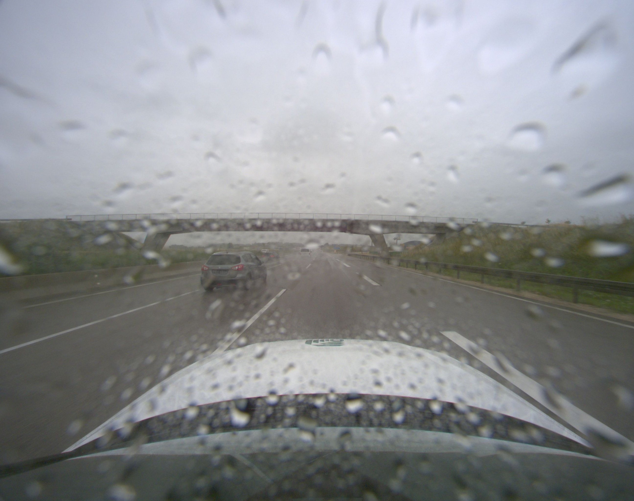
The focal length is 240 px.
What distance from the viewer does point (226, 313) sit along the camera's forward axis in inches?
279

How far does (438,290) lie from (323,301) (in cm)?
463

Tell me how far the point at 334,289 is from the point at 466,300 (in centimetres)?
441

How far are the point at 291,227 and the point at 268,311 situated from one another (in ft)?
126

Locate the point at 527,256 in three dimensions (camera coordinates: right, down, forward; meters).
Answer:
(11.92, 0.43, 13.71)

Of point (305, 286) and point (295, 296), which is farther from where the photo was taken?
point (305, 286)

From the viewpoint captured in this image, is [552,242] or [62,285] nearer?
[62,285]

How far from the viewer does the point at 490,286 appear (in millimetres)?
9736

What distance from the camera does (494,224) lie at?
40.8 m

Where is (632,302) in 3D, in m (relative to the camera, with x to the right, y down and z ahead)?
(8.31, 1.41, 6.33)

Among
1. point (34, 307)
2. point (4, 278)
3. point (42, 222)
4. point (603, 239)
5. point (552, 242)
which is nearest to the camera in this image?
point (34, 307)

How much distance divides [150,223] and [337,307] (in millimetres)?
48436

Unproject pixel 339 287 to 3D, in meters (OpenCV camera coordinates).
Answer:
(0.73, 1.58, 9.80)

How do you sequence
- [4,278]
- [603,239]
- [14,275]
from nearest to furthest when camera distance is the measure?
[4,278] → [14,275] → [603,239]

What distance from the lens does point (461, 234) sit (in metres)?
41.6

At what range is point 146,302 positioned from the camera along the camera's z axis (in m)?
6.41

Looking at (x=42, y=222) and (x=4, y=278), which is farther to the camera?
(x=42, y=222)

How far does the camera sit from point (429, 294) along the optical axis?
8.09m

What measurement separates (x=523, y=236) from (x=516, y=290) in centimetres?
1081

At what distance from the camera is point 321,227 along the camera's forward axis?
144 ft

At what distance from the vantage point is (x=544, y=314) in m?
5.44

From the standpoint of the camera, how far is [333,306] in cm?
641

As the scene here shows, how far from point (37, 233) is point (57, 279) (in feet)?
146
